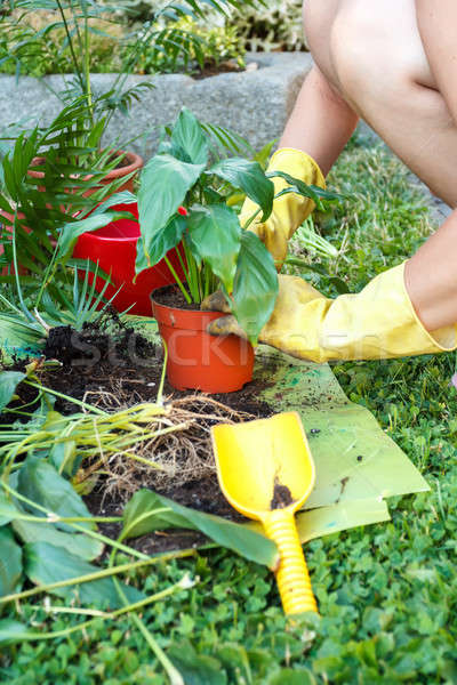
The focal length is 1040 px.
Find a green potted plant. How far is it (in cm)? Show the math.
Pixel: (207, 255)
Edges: (189, 111), (216, 392)
Size in pixels = √((216 - 189)² + (392 - 111)²) = 282 px
True size ≈ 32.3 cm
Depth = focal length × true size / size in pixels = 1040 × 32.3 / 282 = 119.1 cm
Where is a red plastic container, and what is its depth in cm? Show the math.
Pixel: (123, 263)
Edges: (102, 228), (151, 314)
Size in pixels = √((151 - 102)² + (314 - 228)²) = 99 px
True size ≈ 14.3 cm
Depth = focal length × true size / size in pixels = 1040 × 14.3 / 99 = 150.2 cm
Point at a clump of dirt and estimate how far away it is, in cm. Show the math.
Pixel: (97, 343)
Edges: (45, 346), (151, 343)
Size in pixels = √((151 - 45)² + (346 - 343)²) = 106 px
True size ≈ 14.0 cm
Depth = focal length × true size / size in pixels = 1040 × 14.0 / 106 = 137.4 cm
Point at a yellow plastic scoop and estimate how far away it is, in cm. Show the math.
Pixel: (271, 490)
Edges: (253, 421), (303, 611)
Size in pixels = √((303 - 253)² + (611 - 421)²) = 196 px
True size ≈ 21.7 cm
Depth = focal length × true size / size in pixels = 1040 × 21.7 / 196 = 115.1 cm
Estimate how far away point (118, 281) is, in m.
1.508
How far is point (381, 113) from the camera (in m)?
1.297
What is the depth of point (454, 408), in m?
1.332
